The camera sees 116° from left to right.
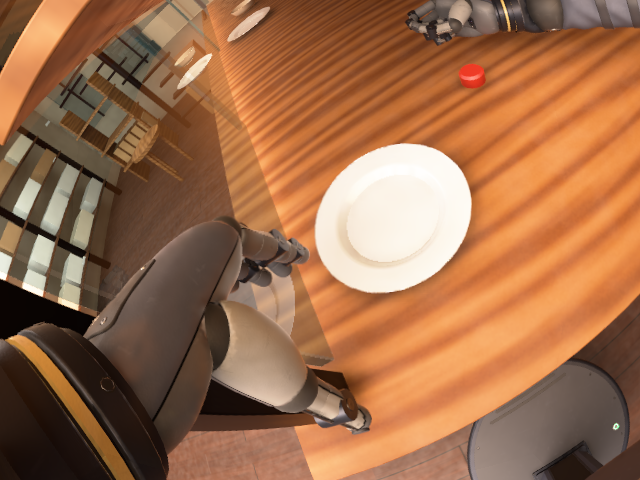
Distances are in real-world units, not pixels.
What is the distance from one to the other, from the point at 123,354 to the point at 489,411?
1.070 feet

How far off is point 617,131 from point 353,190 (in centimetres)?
40.3

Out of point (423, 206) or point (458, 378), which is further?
point (423, 206)

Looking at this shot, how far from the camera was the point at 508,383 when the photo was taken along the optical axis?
257 millimetres

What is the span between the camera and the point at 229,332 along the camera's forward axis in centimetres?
9.3

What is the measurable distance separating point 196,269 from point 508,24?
0.495 metres

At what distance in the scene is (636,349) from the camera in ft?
2.271

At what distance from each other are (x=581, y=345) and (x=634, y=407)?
3.523 ft

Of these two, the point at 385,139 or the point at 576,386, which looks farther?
the point at 576,386

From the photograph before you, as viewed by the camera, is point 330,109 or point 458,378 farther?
point 330,109

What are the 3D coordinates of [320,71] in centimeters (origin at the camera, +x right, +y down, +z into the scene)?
(0.1, -40.4, 68.4)

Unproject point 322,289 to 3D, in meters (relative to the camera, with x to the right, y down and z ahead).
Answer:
(0.003, 0.068, 0.428)

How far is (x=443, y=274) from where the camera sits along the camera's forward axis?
1.137 ft

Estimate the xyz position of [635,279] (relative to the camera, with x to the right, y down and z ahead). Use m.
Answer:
(0.335, 0.042, 0.214)

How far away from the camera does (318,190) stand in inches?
20.17

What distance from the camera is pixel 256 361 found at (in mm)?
95

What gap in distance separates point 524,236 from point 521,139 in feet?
0.475

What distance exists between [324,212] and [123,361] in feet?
1.332

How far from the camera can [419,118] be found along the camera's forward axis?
18.19 inches

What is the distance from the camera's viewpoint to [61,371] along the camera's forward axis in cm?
4.6

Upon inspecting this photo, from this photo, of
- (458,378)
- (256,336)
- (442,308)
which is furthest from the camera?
(442,308)

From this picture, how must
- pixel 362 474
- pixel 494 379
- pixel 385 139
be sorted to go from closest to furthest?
1. pixel 494 379
2. pixel 385 139
3. pixel 362 474

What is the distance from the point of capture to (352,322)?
38.4 centimetres
